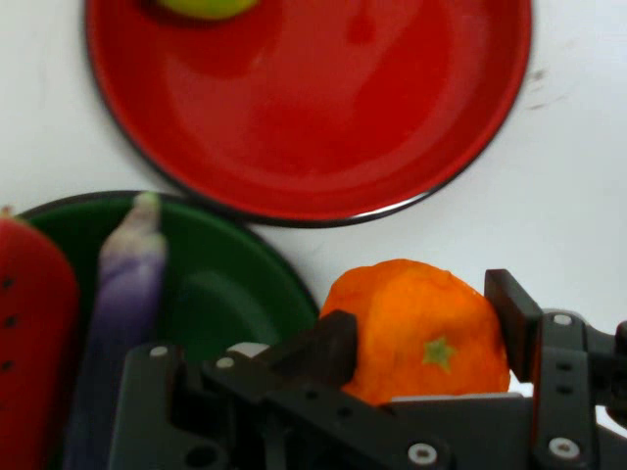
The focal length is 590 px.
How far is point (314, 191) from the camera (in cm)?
30.6
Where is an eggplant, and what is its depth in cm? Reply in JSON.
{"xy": [133, 254], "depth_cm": 26.6}
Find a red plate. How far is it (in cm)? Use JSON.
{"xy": [295, 112], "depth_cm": 31.9}
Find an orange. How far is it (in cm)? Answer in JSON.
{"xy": [429, 337], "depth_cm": 16.7}
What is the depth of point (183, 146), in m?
0.304
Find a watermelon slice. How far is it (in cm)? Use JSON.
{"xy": [37, 281], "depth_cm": 22.2}
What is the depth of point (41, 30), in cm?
32.2
